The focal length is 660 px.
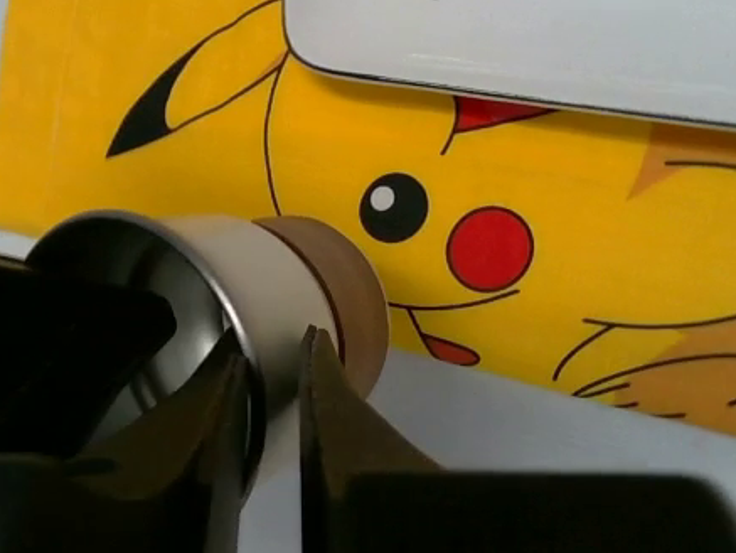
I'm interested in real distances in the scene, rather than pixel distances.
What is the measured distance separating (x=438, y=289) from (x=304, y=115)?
0.097 meters

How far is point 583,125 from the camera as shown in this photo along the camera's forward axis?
0.264m

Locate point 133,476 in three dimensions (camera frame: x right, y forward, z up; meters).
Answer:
(-0.025, 0.069, -0.022)

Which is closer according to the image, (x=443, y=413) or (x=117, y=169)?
(x=443, y=413)

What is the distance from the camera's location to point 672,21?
0.243m

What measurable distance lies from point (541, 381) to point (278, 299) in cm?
16.1

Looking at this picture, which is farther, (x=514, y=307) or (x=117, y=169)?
(x=117, y=169)

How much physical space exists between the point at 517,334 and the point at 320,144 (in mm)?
117

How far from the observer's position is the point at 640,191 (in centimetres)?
26.0

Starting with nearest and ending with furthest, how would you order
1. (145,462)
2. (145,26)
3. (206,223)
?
1. (145,462)
2. (206,223)
3. (145,26)

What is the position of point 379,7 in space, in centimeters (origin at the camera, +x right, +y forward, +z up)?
(0.4, 26.4, 10.7)

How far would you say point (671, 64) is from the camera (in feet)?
0.790

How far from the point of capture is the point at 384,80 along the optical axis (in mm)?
254

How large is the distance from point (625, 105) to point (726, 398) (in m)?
0.115

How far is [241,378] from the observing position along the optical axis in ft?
0.378

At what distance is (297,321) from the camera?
14.7 centimetres

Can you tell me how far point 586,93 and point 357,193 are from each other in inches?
3.89

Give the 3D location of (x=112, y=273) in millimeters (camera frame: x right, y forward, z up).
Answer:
(-69, 172, 1)

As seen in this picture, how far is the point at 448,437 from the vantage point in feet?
0.940

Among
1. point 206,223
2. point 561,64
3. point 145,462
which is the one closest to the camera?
point 145,462

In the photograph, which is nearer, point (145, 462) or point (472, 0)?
point (145, 462)

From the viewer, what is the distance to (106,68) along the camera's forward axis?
31.8cm

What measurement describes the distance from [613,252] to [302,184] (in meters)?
0.132
